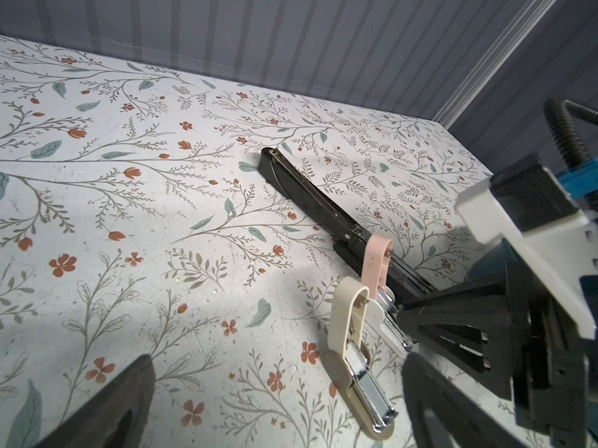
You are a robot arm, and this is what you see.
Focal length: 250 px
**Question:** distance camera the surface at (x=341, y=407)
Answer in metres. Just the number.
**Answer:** 0.192

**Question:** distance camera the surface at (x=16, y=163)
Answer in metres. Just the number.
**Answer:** 0.200

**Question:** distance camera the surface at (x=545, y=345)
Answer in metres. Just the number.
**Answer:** 0.165

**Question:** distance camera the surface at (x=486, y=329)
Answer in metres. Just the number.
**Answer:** 0.178

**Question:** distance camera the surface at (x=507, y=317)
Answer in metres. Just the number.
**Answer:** 0.167

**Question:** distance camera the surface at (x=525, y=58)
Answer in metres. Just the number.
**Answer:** 0.664

